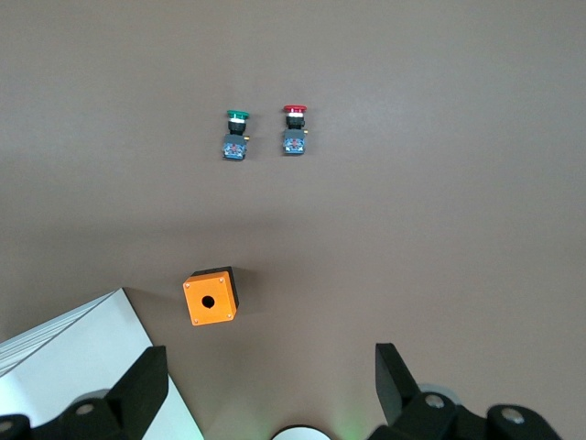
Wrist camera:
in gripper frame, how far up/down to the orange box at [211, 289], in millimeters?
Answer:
down: 102 mm
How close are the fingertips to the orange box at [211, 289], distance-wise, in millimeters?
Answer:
approx 449 mm
